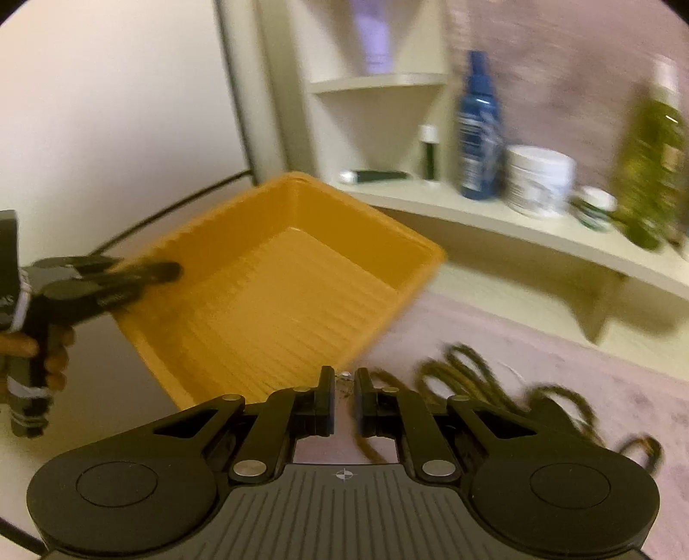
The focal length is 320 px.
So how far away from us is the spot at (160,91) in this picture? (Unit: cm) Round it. The spot at (160,91) sits about 37 centimetres away.
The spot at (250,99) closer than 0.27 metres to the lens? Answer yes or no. No.
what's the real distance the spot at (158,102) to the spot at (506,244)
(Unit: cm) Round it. Close to 54 centimetres.
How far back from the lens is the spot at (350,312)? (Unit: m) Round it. 0.34 metres from the camera.
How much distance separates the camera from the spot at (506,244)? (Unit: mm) Close to 369 millimetres.
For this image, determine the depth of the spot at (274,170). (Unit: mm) Roughly 529 millimetres.
